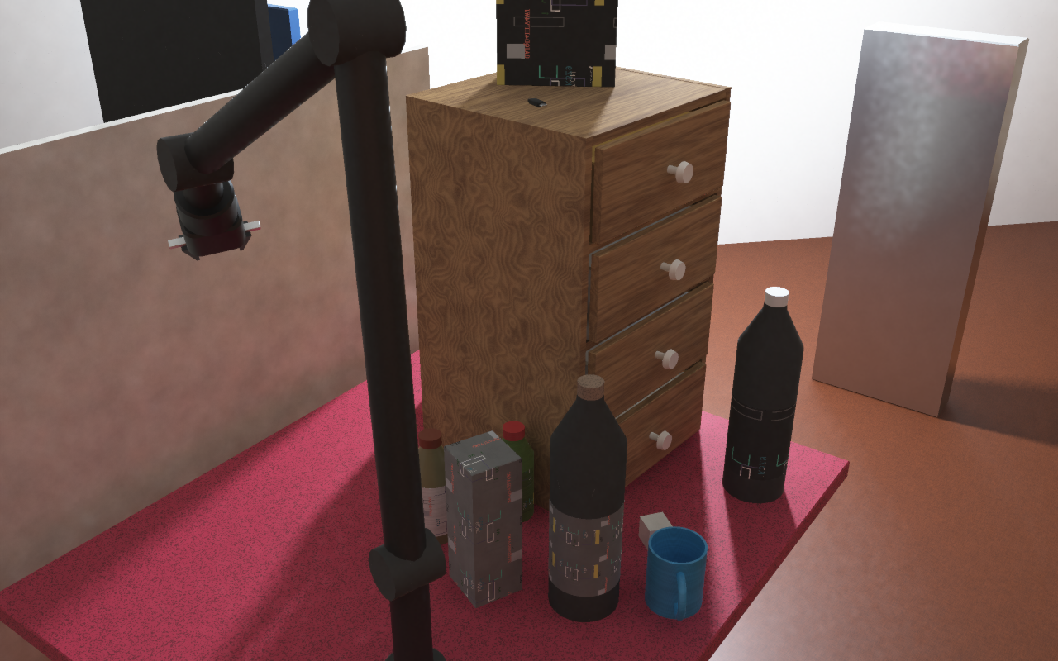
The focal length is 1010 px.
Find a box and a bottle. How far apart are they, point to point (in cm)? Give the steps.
Box: at (484, 517), depth: about 118.4 cm
Bottle: at (763, 402), depth: about 135.5 cm
Difference in the image plane: about 38.7 cm
Depth difference = 135.5 - 118.4 = 17.1 cm
Distance = sqrt(difference in the image plane^2 + depth difference^2) = sqrt(38.7^2 + 17.1^2) = 42.3 cm
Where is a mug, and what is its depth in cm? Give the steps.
Location: (674, 579)
Opposite edges: (670, 618), (679, 527)
Size in the image = sqrt((679 - 670)^2 + (618 - 527)^2) = 91 px
Real size: about 11.0 cm
Distance from the camera = focal length * real size / size in the image = 1010 * 11.0 / 91 = 122.1 cm
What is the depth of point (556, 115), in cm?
122.5
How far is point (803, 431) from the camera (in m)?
2.974
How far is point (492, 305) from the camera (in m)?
1.339
